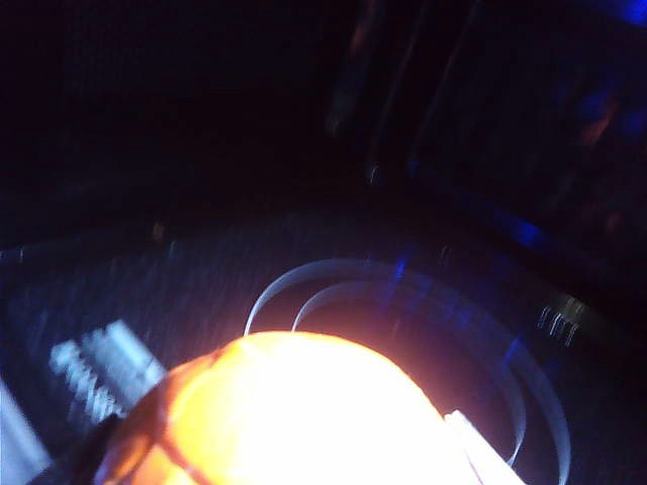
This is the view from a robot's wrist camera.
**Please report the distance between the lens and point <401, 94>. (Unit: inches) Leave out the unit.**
13.8

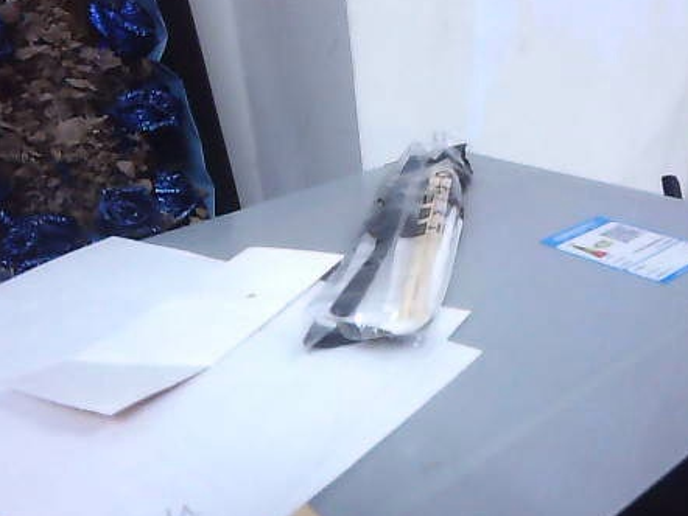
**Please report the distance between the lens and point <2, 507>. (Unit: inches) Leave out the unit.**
7.7

